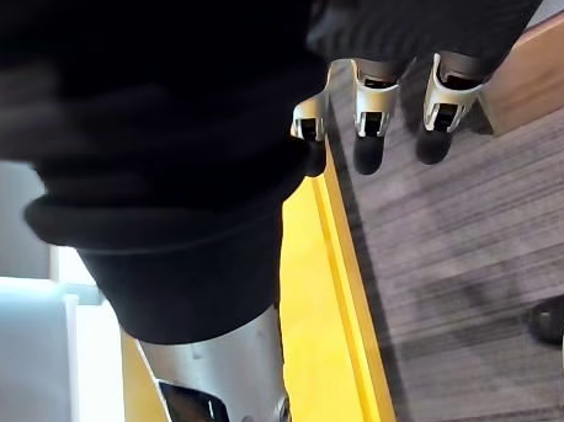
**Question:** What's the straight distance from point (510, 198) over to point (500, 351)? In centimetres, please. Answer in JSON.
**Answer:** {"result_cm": 23.9}

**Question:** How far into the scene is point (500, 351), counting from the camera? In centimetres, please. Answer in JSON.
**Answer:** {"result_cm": 51.7}

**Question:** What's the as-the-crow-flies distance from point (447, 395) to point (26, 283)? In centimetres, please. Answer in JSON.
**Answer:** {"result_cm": 93.8}

